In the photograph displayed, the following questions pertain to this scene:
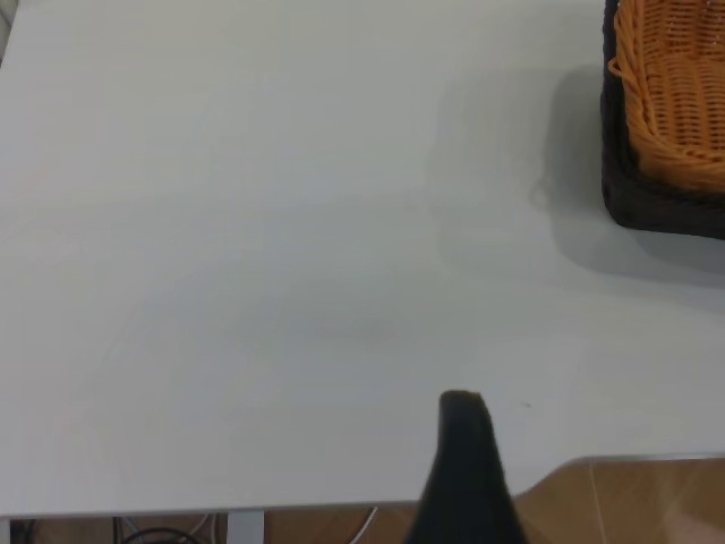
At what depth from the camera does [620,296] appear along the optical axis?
1.711 feet

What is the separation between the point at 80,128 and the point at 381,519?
2.636ft

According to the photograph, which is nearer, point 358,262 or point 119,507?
point 119,507

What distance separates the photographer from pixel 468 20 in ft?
2.11

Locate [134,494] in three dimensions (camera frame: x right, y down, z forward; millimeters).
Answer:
(-152, 138, 451)

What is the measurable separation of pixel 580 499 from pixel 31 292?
1086 millimetres

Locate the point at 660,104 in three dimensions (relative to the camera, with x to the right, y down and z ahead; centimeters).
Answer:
(22.7, -13.7, 54.7)

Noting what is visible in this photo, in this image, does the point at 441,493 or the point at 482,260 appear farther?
the point at 482,260

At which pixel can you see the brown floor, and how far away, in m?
(633, 504), 1.296 m

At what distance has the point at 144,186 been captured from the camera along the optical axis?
0.56 m

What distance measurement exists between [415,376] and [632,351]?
15.8 cm

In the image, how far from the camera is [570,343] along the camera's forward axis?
0.50m

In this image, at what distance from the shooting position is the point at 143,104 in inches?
23.25

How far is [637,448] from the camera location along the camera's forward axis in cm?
47.1

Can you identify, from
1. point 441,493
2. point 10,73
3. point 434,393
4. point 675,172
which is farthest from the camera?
point 10,73

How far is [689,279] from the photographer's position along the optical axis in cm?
52.9

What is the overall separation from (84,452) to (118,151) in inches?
9.63

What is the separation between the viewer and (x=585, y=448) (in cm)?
47.1
